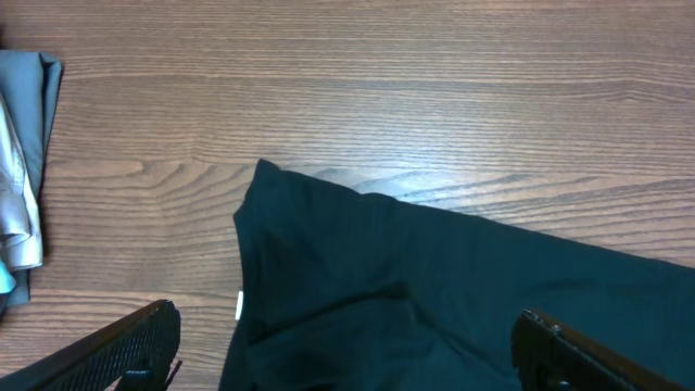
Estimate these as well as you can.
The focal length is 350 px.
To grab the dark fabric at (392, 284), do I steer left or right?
right

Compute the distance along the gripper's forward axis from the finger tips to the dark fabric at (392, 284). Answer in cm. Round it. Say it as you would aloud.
nineteen centimetres

